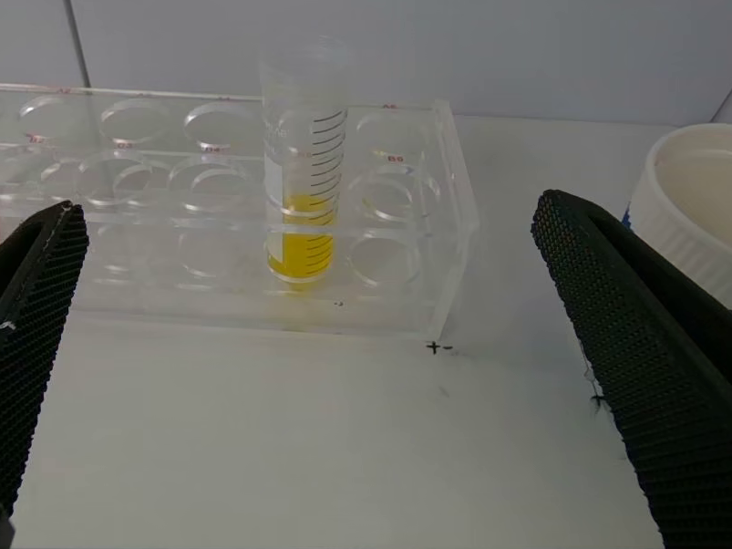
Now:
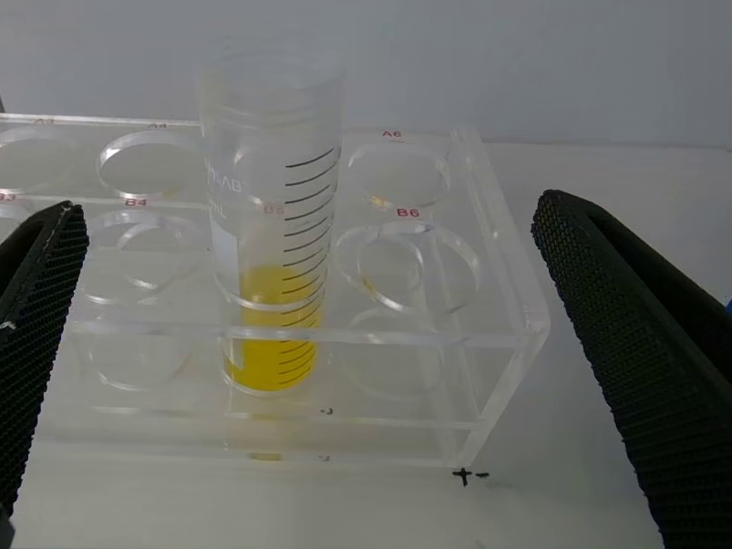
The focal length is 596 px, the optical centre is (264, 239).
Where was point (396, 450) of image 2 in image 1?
[387, 328]
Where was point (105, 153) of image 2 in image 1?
[187, 118]
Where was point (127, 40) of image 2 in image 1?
[189, 32]
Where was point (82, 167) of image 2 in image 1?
[173, 126]
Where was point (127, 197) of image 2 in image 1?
[205, 146]
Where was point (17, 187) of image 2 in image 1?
[130, 139]
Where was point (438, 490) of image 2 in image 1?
[414, 354]
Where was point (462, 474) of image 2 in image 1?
[433, 347]
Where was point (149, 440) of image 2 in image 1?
[214, 319]
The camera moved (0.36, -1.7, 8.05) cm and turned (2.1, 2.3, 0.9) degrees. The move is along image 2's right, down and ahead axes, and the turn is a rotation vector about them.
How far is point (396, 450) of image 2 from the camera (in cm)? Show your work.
In image 1: (387, 328)
Lens distortion: small
Without the rotation = (387, 328) rotated by (-2.1, -2.3, -0.9) degrees = (364, 348)
Shift in y = 348 - 450 = -102 px
Pixels from centre = 348 - 239 = 109 px
Depth = (focal length * move down - pixels from centre * move ahead) / shift = (596 * (-1.7) - 109 * 8.05) / (-102) = (-1013.2 - 877.45) / (-102) = -1890.65 / (-102) = 18.5 cm
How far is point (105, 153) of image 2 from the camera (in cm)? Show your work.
In image 1: (187, 118)
Lens distortion: small
Without the rotation = (187, 118) rotated by (-2.1, -2.3, -0.9) degrees = (161, 141)
Shift in x = 161 - 105 = 56 px
Pixels from centre = 161 - 264 = -103 px
Depth = (focal length * move right - pixels from centre * move ahead) / shift = (596 * 0.36 - (-103) * 8.05) / 56 = (214.56 - (-829.15)) / 56 = 1043.71 / 56 = 18.6 cm
